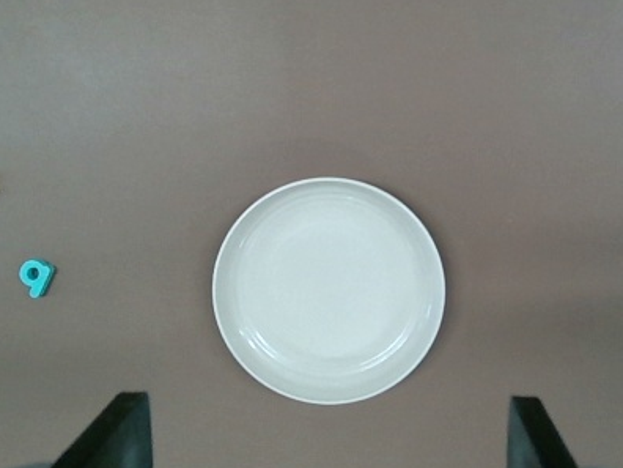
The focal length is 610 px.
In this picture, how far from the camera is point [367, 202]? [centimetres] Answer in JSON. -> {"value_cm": 52.1}
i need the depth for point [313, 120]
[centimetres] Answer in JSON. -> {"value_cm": 52.6}
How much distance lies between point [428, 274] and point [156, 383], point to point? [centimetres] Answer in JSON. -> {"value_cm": 26.9}
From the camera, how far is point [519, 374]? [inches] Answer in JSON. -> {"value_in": 21.4}
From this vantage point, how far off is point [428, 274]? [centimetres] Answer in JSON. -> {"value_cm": 52.1}
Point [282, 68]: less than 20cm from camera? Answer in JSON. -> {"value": false}
